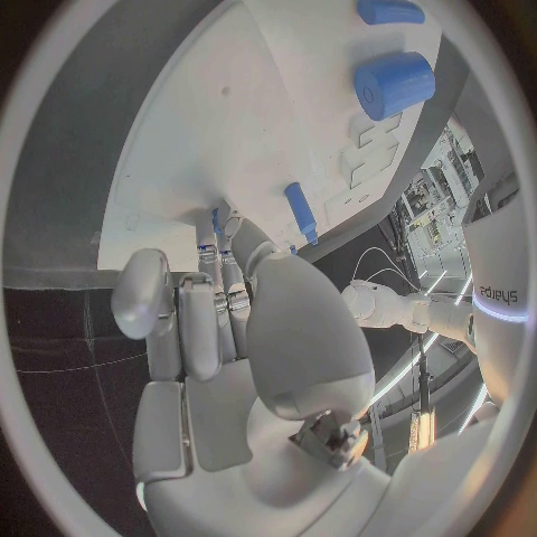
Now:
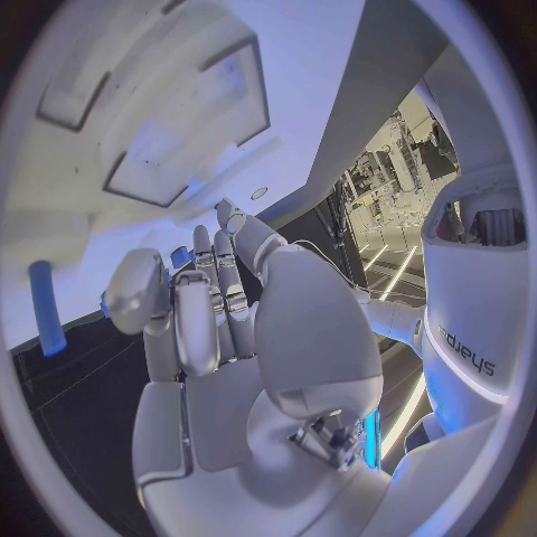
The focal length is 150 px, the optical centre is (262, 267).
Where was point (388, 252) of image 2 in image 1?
[447, 279]
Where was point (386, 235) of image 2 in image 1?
[444, 259]
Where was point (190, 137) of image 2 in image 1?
[370, 164]
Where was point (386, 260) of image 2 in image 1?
[445, 288]
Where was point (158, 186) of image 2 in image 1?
[355, 178]
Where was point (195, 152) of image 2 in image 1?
[368, 169]
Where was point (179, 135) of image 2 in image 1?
[369, 163]
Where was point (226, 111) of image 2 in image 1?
[380, 158]
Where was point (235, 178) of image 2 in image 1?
[359, 186]
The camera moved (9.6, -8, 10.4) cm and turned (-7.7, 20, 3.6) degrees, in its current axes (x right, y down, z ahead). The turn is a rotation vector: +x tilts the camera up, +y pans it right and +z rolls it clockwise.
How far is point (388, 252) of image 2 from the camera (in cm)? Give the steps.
Same point in image 1: (447, 279)
Lens distortion: too large to triangulate
Estimated depth: about 339.3 cm
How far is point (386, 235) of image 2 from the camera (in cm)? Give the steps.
Same point in image 1: (444, 259)
Lens distortion: too large to triangulate
Estimated depth: about 329.2 cm
